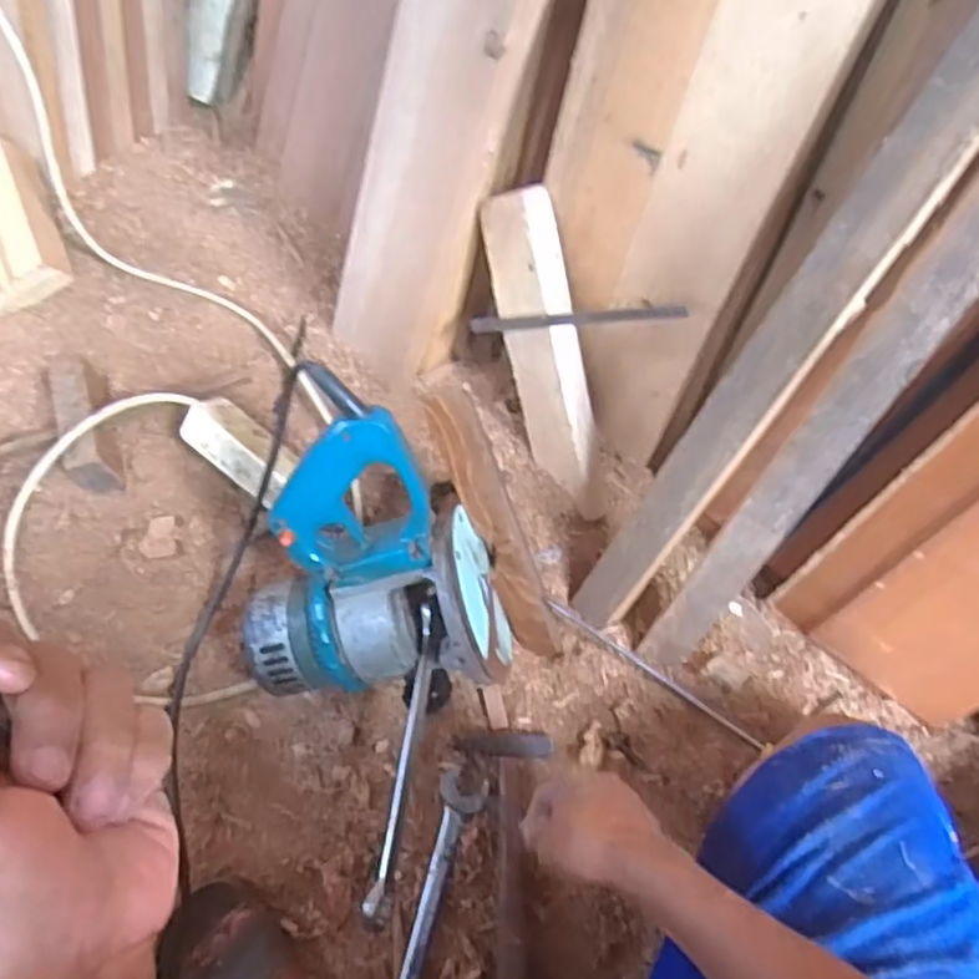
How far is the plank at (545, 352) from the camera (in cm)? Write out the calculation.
Edge pixels: (522, 188), (585, 519)
Actual span: about 33.2 cm
Span in the image = sqrt((585 - 522)^2 + (519 - 188)^2) = 337 px
Focal length: about 810 px
Distance = focal length * actual span / span in the image = 810 * 33.2 / 337 = 79.8 cm
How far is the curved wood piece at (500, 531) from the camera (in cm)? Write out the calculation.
Edge pixels: (437, 372), (555, 658)
Actual span: about 28.1 cm
Span in the image = sqrt((555 - 437)^2 + (658 - 372)^2) = 309 px
Distance = focal length * actual span / span in the image = 810 * 28.1 / 309 = 73.7 cm
